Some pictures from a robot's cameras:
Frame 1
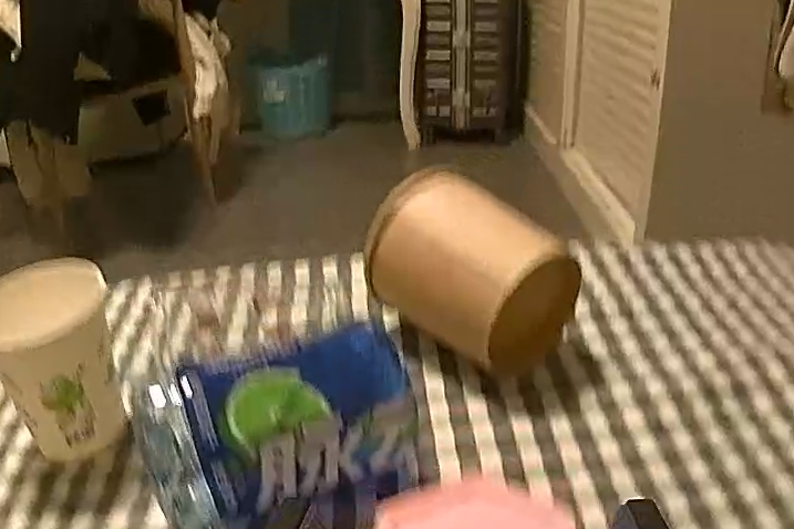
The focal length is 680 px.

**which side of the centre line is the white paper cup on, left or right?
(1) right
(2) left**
(2) left

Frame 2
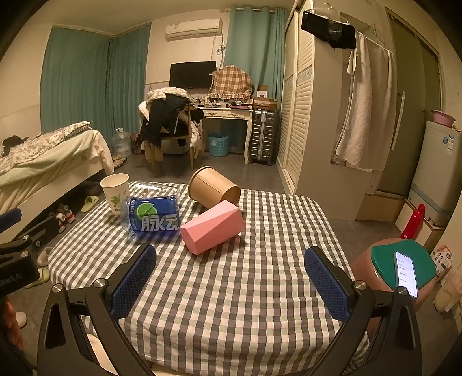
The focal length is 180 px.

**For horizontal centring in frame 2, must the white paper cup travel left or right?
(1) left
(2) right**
(2) right

